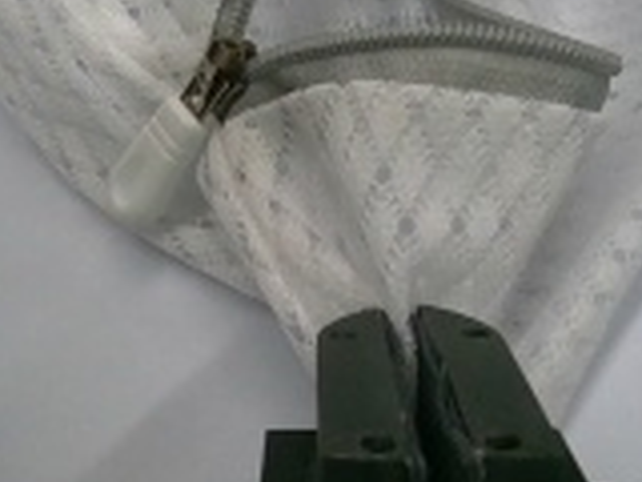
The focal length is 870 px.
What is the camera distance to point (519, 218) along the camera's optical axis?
0.116m

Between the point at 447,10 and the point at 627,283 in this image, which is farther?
the point at 447,10

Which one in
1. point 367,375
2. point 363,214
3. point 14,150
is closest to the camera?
point 367,375

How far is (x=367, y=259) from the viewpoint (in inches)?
4.29

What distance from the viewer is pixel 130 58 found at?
0.122 m

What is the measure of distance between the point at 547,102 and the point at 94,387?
74 millimetres

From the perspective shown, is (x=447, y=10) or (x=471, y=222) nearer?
(x=471, y=222)

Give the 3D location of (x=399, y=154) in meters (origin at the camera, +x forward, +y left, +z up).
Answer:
(0.115, -0.010, 0.011)

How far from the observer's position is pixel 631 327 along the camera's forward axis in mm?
124

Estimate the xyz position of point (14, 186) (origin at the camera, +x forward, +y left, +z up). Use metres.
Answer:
(0.134, 0.047, 0.008)

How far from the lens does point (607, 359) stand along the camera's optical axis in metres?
0.120

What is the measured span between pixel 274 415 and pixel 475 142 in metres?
0.045

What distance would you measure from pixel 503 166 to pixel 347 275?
0.089ft

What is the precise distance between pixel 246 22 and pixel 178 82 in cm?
1.3

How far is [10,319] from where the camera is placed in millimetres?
122

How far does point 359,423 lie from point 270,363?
4.1 centimetres

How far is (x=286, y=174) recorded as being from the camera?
116 mm

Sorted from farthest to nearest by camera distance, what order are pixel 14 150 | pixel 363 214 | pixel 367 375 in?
pixel 14 150 > pixel 363 214 > pixel 367 375

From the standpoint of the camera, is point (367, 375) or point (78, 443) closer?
point (367, 375)

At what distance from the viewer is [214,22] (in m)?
0.125

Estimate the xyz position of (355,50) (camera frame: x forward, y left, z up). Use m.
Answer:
(0.117, -0.004, 0.025)

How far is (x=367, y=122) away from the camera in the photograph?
11.6cm
